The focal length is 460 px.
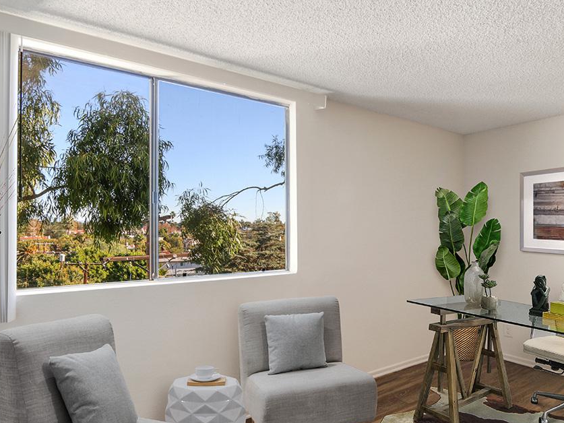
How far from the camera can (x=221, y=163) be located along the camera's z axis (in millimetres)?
3586

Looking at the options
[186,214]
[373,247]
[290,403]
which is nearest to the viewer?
[290,403]

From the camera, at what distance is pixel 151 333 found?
9.89 feet

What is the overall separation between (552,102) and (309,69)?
2.36m

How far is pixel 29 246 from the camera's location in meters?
2.75

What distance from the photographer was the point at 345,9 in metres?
2.43

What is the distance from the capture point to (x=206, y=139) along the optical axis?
3.51 metres

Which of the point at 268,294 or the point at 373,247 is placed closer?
the point at 268,294

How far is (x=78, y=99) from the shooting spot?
9.62 feet

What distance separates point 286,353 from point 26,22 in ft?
8.26

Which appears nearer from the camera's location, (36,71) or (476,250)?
(36,71)

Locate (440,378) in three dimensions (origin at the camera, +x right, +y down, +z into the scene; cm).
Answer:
(134, 142, 391)

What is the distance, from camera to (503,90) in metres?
3.82

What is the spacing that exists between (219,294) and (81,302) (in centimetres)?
95

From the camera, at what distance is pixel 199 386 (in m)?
2.73

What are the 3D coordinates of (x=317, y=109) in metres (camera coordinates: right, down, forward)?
(0.31, -0.90, 4.06)

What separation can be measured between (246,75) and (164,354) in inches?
83.1

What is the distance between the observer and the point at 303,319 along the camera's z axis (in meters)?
3.23

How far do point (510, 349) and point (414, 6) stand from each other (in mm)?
4064

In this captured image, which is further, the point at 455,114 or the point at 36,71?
the point at 455,114

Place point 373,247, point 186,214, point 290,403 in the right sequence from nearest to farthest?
point 290,403 → point 186,214 → point 373,247

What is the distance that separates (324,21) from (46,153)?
1830mm

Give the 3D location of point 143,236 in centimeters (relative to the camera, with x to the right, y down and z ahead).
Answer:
(-94, 17, 315)
